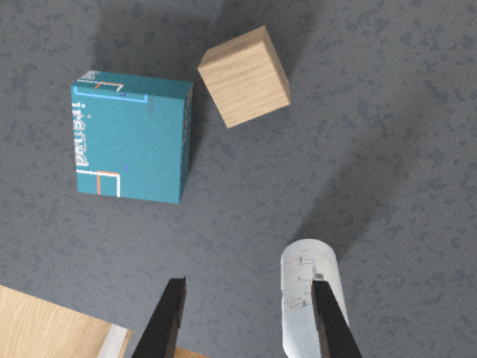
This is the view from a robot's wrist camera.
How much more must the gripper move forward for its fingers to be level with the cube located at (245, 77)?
17.9 cm
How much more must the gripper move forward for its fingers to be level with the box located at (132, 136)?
19.2 cm
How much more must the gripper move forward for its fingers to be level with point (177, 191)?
19.0 cm
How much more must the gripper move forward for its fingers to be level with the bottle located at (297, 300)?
15.4 cm
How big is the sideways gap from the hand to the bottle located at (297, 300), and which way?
right 3.7 cm
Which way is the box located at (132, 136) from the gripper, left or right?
left
